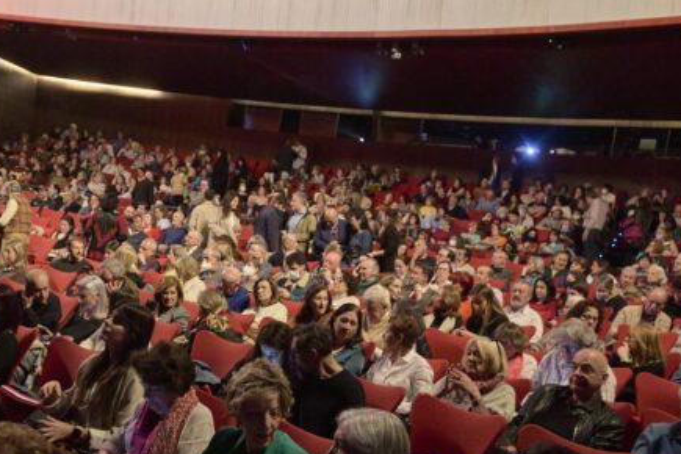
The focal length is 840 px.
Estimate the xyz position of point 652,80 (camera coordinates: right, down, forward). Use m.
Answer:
(3.56, -1.66, 10.06)

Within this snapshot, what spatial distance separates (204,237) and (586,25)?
463cm

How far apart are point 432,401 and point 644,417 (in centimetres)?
126

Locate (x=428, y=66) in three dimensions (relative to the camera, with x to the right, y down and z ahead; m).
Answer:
(1.11, -2.07, 11.18)

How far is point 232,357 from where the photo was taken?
3797 millimetres

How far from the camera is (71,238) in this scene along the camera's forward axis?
806 centimetres

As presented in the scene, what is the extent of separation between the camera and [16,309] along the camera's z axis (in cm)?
353

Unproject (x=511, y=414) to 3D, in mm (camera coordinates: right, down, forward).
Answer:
(653, 729, 3251)

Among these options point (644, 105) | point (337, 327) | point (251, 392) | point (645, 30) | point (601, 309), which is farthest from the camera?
point (644, 105)

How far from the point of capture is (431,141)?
44.6 ft

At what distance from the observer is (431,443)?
281 cm

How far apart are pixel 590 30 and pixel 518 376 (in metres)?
5.45

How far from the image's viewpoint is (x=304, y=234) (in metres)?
9.65

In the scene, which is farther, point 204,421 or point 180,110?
point 180,110

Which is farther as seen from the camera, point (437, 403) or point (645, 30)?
point (645, 30)

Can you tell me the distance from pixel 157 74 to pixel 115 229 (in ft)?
18.7

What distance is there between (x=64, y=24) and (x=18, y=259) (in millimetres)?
7042

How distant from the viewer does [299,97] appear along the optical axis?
14432mm

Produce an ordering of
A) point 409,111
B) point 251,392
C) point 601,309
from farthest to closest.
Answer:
point 409,111 → point 601,309 → point 251,392

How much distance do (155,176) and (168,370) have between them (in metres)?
10.7

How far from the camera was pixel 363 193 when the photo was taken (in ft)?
39.6

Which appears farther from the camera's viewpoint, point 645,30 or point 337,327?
point 645,30

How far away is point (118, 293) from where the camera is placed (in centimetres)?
487
